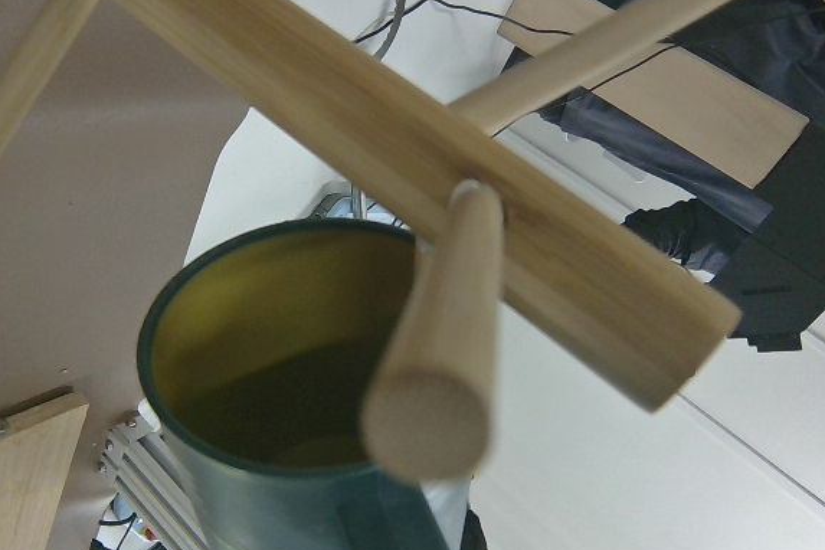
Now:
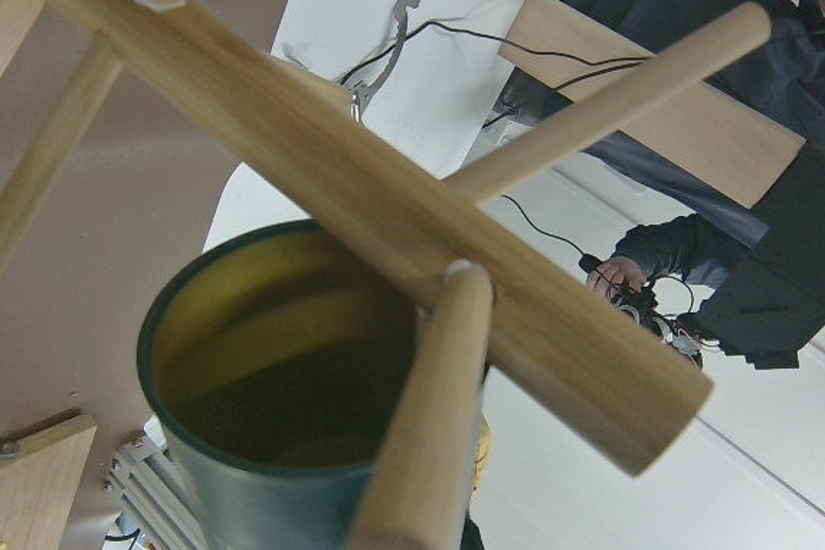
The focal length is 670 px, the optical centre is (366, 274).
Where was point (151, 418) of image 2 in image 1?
[145, 398]
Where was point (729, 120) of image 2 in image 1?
[731, 98]
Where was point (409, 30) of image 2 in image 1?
[407, 5]
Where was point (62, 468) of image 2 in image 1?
[53, 447]
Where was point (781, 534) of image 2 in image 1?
[779, 522]
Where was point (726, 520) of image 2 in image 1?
[724, 508]
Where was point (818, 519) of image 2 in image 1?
[817, 506]
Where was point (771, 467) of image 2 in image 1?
[769, 455]
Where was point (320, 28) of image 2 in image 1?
out of view
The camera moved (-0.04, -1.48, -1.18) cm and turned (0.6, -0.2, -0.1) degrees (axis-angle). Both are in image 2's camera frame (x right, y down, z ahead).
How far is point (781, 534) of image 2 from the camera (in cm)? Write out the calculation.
In image 1: (779, 522)
Lens distortion: small
With the camera's turn undone = (779, 522) rotated by (-0.6, 0.2, 0.1) degrees = (783, 531)
Parallax in y = 531 − 534 = -3 px, too small to triangulate
Depth ≈ 215.8 cm
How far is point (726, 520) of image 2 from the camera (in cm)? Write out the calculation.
In image 1: (724, 508)
Lens distortion: small
With the camera's turn undone = (724, 508) rotated by (-0.6, 0.2, 0.1) degrees = (728, 517)
Parallax in y = 517 − 520 = -3 px, too small to triangulate
Depth ≈ 224.8 cm
